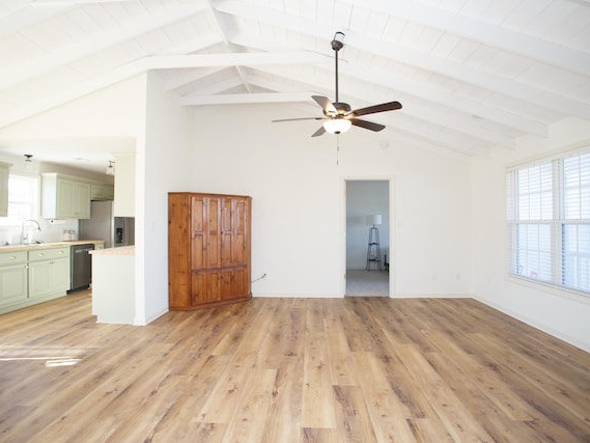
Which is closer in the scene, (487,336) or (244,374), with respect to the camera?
(244,374)

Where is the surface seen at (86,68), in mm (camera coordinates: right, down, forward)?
(-2445, -1791, 3485)

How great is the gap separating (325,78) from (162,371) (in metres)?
4.05

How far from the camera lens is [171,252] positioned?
14.6 feet

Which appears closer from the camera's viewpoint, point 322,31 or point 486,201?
point 322,31

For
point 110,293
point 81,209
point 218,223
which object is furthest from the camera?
point 81,209

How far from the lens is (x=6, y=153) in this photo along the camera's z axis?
15.7ft

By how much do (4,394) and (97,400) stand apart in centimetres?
76

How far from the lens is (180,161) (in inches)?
192

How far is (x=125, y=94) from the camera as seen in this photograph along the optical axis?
381 centimetres

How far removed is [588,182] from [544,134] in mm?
753

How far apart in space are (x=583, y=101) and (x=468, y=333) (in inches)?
107

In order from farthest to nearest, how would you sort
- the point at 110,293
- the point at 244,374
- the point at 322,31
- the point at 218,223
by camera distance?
the point at 218,223 > the point at 110,293 > the point at 322,31 > the point at 244,374

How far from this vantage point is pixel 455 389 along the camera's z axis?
7.58 feet

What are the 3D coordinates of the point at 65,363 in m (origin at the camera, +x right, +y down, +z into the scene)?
(-2.10, 1.30, 2.73)

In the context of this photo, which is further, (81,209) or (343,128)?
(81,209)

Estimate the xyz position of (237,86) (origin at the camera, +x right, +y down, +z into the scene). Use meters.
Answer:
(-1.03, -2.44, 5.36)

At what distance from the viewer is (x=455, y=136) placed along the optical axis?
4.68m

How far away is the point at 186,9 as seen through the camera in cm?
311

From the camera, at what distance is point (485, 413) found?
2019 mm

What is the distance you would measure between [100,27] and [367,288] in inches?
221

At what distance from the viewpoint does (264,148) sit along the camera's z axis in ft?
17.7

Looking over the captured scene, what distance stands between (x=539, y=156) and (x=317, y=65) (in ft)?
9.92
